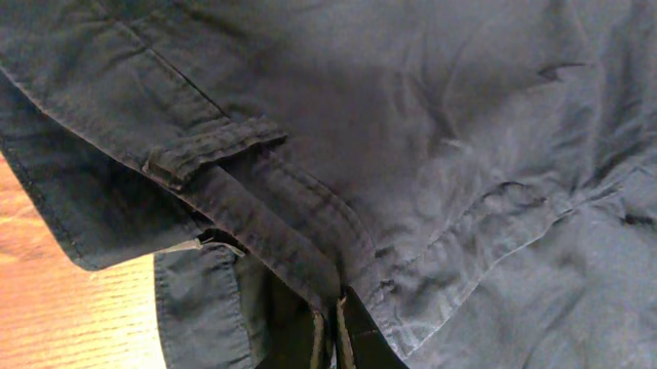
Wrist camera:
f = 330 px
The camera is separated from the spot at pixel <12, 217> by 150 millimeters.
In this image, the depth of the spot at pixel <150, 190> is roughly 144 millimeters.
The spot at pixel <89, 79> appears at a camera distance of 138 millimeters.
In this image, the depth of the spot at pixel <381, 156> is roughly 184 millimeters.
